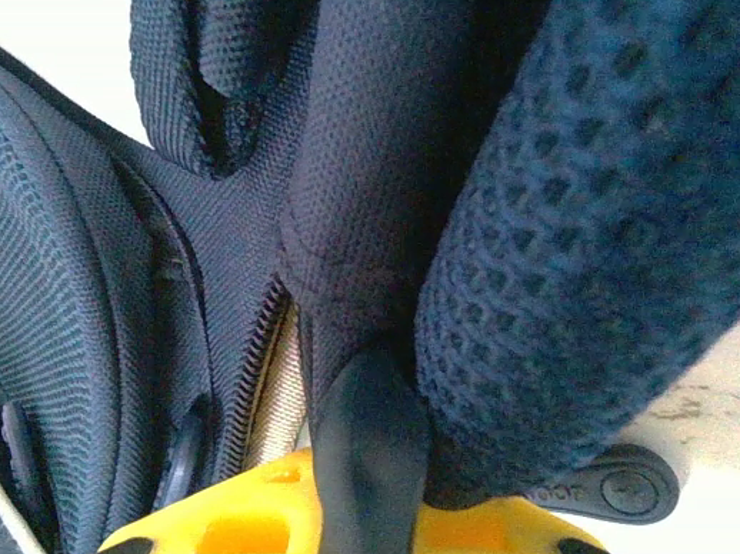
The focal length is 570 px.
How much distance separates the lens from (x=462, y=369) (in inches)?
2.73

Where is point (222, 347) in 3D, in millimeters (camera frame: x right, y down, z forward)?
(-32, 15, 123)

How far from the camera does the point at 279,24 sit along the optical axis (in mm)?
87

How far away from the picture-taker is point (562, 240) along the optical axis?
2.26 inches

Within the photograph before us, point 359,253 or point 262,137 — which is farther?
point 262,137

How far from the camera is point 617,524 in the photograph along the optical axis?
100 millimetres

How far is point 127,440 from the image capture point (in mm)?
132

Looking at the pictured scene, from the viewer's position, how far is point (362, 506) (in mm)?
63

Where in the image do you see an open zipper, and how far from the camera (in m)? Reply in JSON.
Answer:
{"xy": [256, 360], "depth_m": 0.110}

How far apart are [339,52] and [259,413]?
7.5cm

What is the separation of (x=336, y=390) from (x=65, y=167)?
101 millimetres

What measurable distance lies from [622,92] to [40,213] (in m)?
0.127

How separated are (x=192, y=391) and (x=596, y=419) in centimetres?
9.5

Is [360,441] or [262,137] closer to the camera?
[360,441]

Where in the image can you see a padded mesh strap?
(583, 202)

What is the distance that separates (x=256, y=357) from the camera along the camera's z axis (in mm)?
109

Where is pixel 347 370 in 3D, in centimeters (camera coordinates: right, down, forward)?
(-0.3, 1.2, 7.5)

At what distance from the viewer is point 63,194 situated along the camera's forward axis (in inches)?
5.13

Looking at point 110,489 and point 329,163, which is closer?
point 329,163
